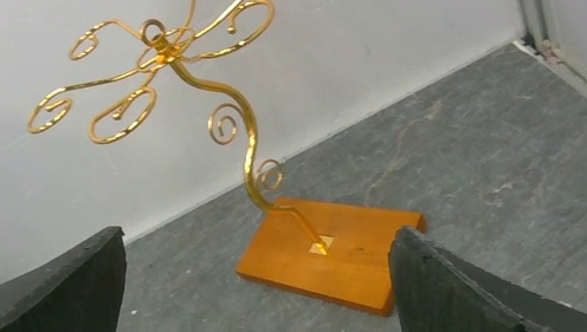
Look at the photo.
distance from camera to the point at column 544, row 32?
Looks like 71.4 cm.
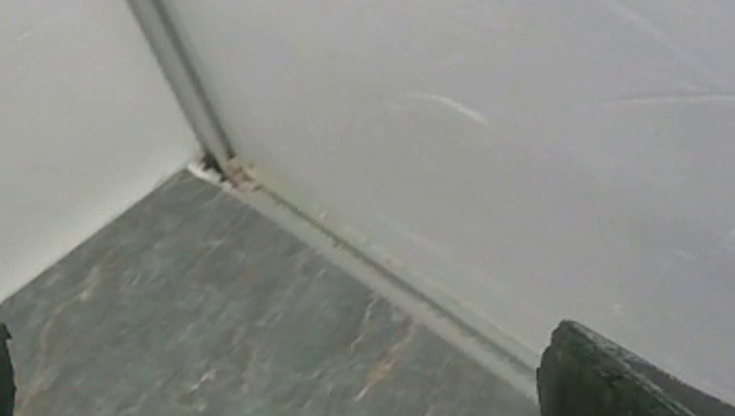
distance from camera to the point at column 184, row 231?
Looks like 75.7 cm.
